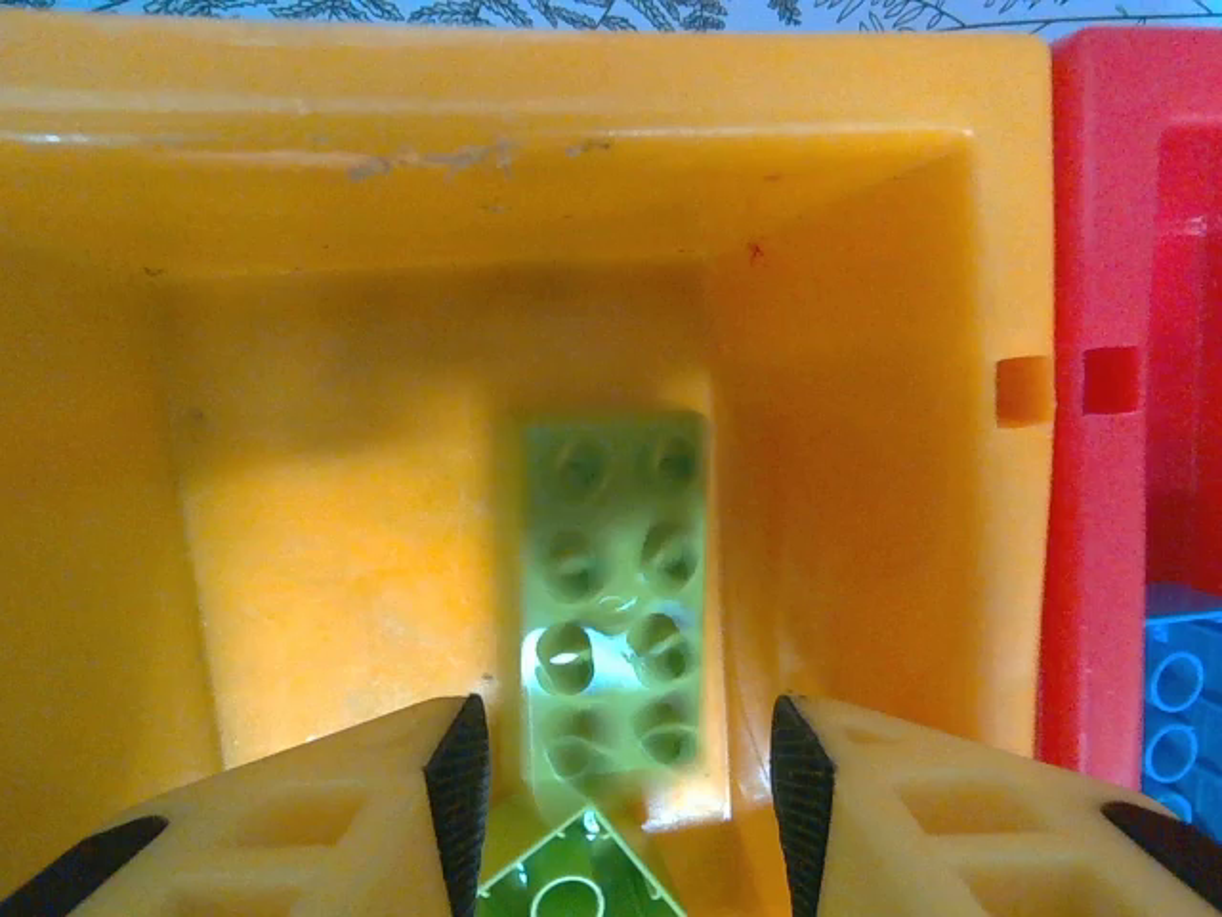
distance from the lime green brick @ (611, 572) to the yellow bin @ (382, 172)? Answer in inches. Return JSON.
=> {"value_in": 3.0}
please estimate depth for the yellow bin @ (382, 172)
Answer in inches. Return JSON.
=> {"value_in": 2.8}
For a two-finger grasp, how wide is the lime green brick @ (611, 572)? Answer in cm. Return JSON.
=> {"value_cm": 3.2}
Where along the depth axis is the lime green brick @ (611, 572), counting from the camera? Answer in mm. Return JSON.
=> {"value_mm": 127}
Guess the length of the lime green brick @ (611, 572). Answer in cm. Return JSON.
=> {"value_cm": 7.4}
